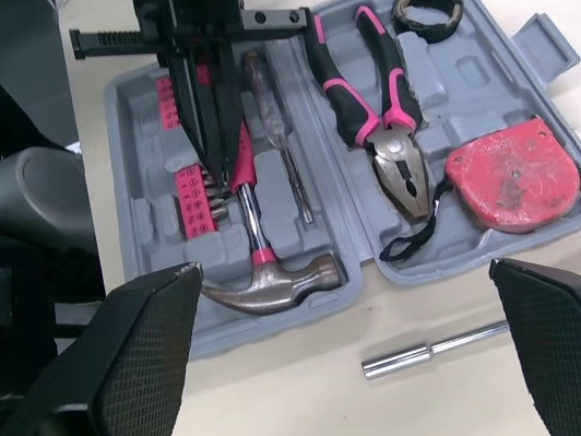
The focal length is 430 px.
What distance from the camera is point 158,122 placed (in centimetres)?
28.4

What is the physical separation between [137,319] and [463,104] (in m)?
0.236

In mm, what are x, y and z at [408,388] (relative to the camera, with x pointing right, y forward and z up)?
(59, 208, -85)

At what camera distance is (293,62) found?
27.3 centimetres

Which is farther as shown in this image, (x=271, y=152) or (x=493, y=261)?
(x=271, y=152)

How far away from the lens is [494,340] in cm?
21.1

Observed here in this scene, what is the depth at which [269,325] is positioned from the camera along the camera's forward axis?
21.0 cm

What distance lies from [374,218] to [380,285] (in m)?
0.036

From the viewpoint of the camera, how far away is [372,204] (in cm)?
22.5

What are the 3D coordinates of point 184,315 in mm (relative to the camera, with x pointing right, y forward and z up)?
(-22, 89, -20)

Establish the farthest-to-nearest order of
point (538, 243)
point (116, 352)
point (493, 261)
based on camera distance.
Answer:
point (538, 243) → point (493, 261) → point (116, 352)

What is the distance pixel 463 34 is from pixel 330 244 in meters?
0.161

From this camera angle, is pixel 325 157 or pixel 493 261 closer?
pixel 493 261

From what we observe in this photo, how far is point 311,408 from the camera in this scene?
0.211 meters

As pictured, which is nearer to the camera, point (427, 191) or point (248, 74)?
point (427, 191)

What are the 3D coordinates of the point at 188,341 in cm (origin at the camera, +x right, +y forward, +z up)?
(-2.2, 9.2, -2.7)

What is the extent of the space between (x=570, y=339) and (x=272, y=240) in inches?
6.71

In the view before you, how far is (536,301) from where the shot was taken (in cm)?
8.1

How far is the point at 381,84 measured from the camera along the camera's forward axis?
10.18 inches

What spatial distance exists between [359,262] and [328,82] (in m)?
0.110

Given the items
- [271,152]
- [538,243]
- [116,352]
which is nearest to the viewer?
[116,352]

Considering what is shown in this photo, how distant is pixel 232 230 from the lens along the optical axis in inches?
9.19

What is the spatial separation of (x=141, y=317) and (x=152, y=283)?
1.1cm
